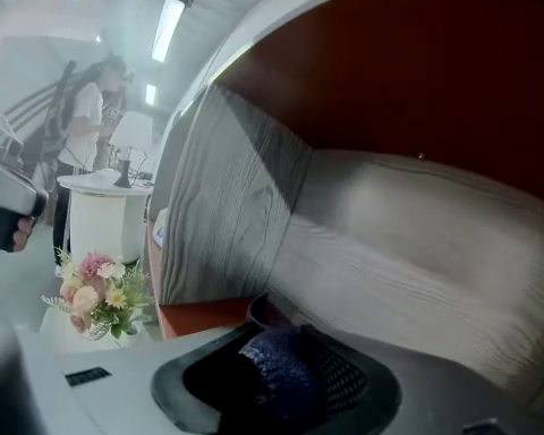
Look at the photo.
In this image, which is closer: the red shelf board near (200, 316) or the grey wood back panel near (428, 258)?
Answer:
the grey wood back panel
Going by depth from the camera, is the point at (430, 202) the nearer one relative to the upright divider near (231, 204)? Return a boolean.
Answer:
true
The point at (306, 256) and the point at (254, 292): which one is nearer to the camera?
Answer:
the point at (306, 256)
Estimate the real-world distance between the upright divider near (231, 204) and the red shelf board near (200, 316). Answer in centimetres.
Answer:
about 11.4 cm
